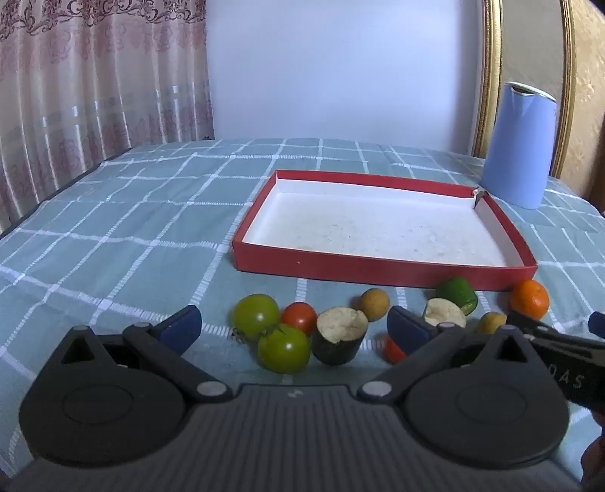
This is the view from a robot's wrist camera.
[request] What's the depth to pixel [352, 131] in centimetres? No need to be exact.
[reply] around 111 cm
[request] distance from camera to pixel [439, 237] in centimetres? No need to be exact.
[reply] around 31 cm
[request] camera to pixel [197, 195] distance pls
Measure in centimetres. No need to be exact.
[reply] around 42 cm
